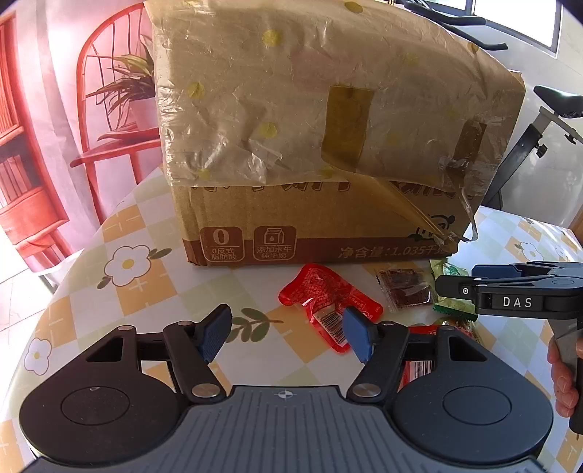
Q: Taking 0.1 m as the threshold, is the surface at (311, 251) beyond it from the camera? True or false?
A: true
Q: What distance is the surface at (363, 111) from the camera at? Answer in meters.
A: 0.149 m
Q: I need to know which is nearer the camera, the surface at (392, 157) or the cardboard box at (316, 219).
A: the surface at (392, 157)
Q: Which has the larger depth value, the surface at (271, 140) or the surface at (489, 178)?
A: the surface at (489, 178)
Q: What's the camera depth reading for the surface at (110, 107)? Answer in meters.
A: 0.460 m
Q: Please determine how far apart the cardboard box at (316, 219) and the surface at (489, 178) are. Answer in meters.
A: 0.171 m
